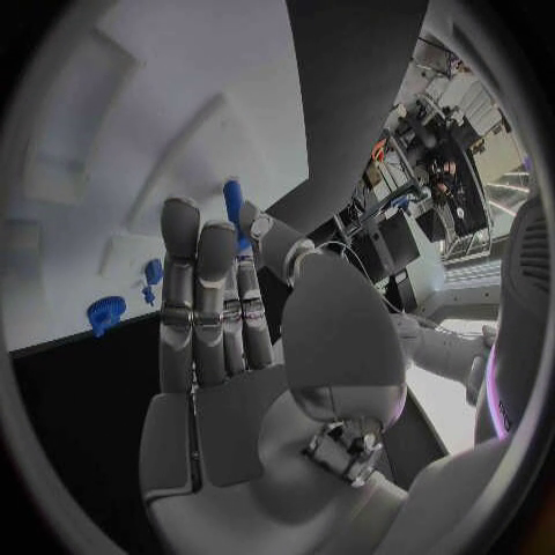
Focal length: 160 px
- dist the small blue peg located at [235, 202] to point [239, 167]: 2.9 cm
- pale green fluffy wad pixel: pale green fluffy wad not visible
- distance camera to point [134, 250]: 11.6 cm
